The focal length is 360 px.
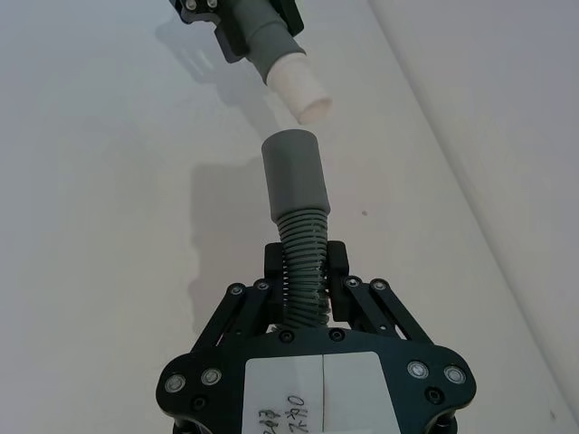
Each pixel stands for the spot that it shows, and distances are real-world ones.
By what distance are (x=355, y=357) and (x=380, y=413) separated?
0.018 m

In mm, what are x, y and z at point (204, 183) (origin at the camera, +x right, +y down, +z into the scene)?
(-70, -27, 288)

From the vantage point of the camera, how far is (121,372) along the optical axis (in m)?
0.224

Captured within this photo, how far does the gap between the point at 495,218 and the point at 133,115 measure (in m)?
0.411

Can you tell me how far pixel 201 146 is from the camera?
29.9 centimetres

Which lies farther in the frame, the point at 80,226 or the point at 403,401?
the point at 80,226

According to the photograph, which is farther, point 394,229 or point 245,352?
point 394,229

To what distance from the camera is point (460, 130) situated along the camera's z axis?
1.489 ft

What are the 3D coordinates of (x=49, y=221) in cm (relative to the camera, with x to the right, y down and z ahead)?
(-16.3, 0.3, 23.7)

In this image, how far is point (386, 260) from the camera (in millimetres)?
344

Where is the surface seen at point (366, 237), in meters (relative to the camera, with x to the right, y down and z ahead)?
(0.073, 0.020, 0.343)

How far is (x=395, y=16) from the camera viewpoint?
478 millimetres

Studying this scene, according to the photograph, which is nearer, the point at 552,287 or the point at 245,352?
the point at 245,352

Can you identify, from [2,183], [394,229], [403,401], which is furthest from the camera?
[394,229]

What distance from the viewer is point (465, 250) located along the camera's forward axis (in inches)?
15.22

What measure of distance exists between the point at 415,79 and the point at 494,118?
0.365 feet

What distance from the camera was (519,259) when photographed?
0.411m

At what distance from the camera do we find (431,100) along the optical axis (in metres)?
0.463

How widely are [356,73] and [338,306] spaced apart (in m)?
0.346

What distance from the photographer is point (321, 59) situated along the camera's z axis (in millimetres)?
405

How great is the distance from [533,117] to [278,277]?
378 mm

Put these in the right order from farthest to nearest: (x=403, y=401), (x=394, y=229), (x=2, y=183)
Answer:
(x=394, y=229), (x=2, y=183), (x=403, y=401)

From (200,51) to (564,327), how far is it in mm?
480
